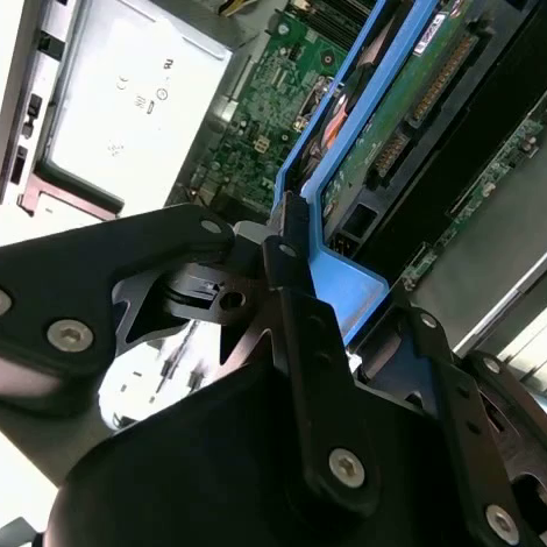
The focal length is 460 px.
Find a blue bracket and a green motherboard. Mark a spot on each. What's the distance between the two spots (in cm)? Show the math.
Blue bracket: pixel (346, 285), depth ≈ 13.6 cm
Green motherboard: pixel (292, 76), depth ≈ 38.8 cm
Gap in the image plane ≈ 17.2 cm
Depth gap = 38.8 - 13.6 = 25.2 cm
Distance = √(gap in the image plane² + depth gap²) = √(17.2² + 25.2²) = 30.5 cm
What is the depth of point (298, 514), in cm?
6.3
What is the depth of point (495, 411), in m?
0.111
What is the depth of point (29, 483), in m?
0.064
